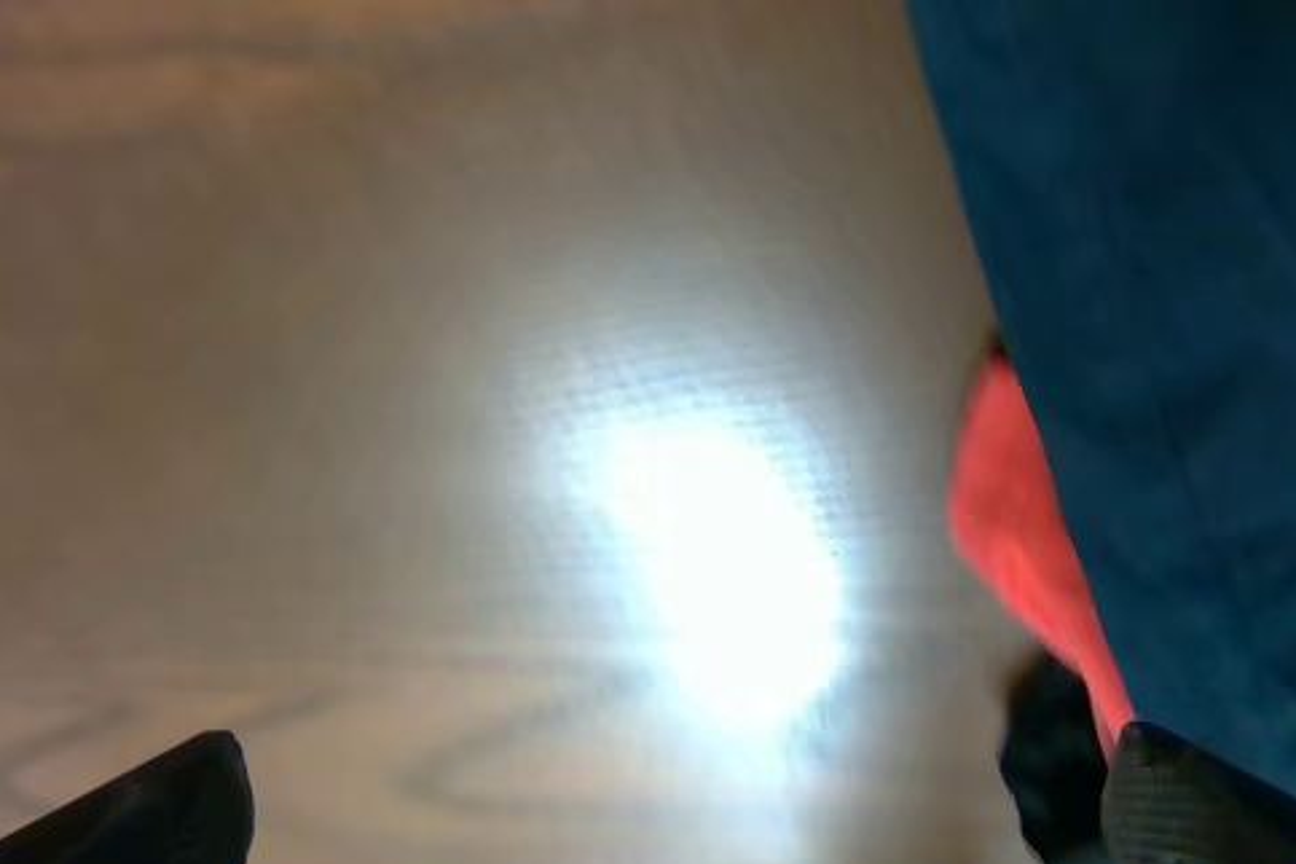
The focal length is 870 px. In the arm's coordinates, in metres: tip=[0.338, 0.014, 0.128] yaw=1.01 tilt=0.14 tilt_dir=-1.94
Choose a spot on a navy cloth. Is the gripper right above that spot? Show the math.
Navy cloth: pixel (1273, 350)
Spot straight below the gripper: (748, 377)
Offset right in the picture ~ 0.108 m
Offset up in the picture ~ 0.020 m
Picture right, in the arm's axes = (cos(yaw), sin(yaw)) = (cos(1.01), sin(1.01)) = (0.532, 0.847)
Picture up, in the arm's axes = (-sin(yaw), cos(yaw)) = (-0.847, 0.532)
Move = offset right * picture right + offset up * picture up = 0.108 * (0.532, 0.847) + 0.020 * (-0.847, 0.532) = (0.041, 0.102) m
Goal = tip + move = (0.338, 0.014) + (0.041, 0.102) = (0.379, 0.116) m
Distance to move = sqrt(0.041**2 + 0.102**2) = 0.110 m
Lined up (within 0.02 m)? 0.110 >= 0.02, so no
